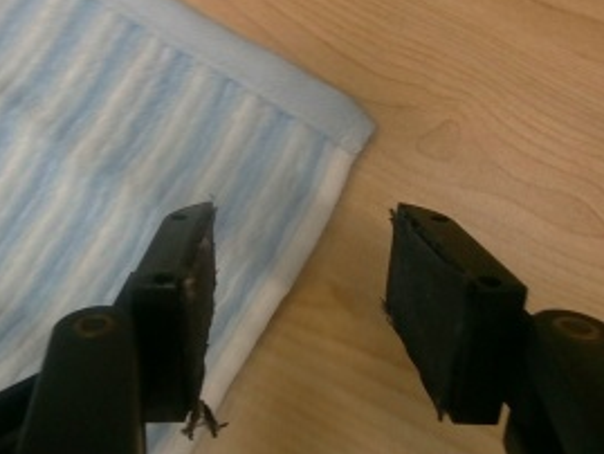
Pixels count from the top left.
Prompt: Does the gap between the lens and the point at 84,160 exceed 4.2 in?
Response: yes

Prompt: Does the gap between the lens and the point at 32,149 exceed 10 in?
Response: no

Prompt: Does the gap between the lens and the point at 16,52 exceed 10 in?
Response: no

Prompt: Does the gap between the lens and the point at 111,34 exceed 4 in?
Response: yes

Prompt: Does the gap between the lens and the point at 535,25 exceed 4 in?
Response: yes

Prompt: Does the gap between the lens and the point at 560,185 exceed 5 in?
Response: yes

